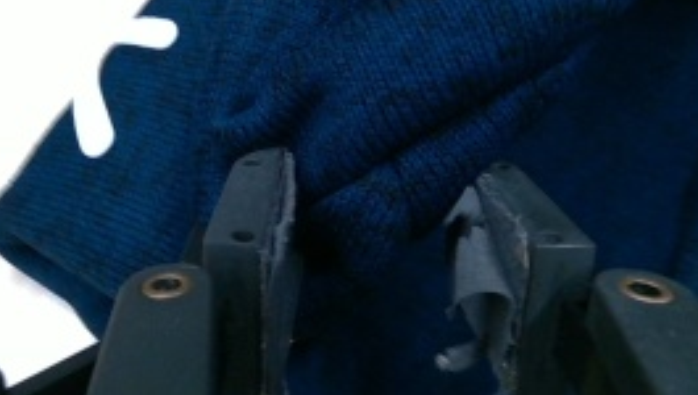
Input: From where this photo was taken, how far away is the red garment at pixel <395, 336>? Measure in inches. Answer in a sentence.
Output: I don't see a red garment.
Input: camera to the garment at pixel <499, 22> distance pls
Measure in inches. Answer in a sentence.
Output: The garment at pixel <499, 22> sits about 3.8 inches away.
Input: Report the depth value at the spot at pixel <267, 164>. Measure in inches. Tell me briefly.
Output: About 3.8 inches.
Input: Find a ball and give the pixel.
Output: I can't find the ball in this picture.
